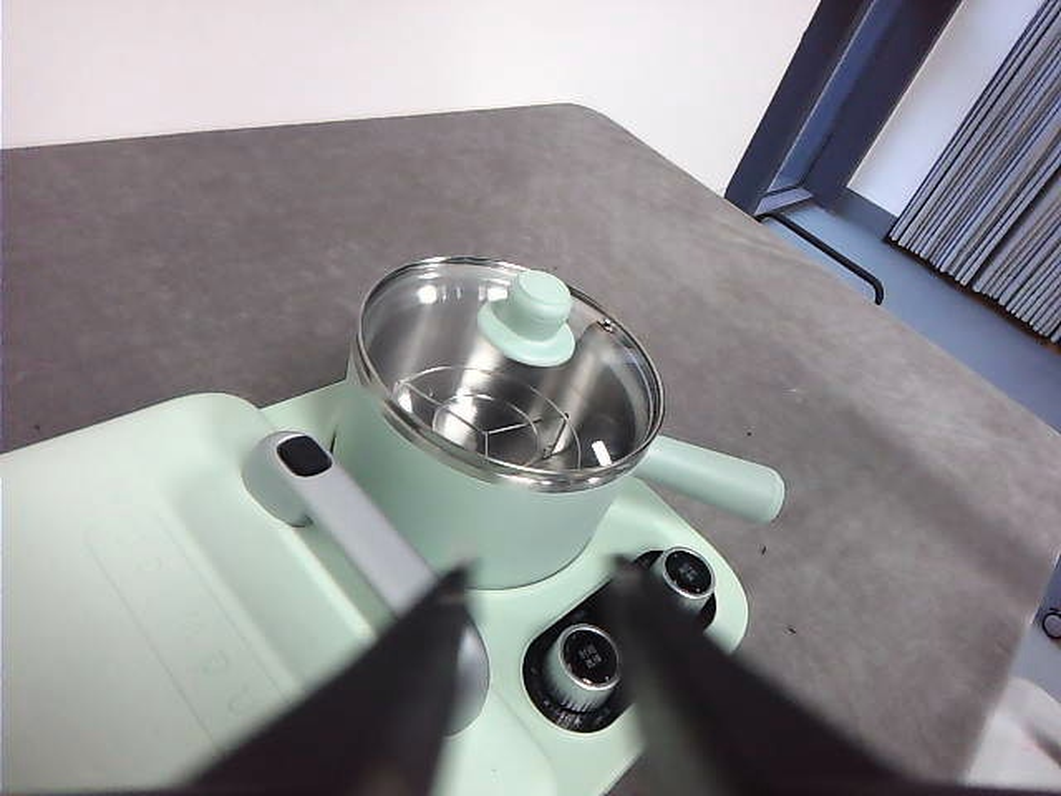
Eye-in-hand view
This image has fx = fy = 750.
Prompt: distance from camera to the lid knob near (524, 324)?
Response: Roughly 0.343 m

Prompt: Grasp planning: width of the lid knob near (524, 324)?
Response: Roughly 0.041 m

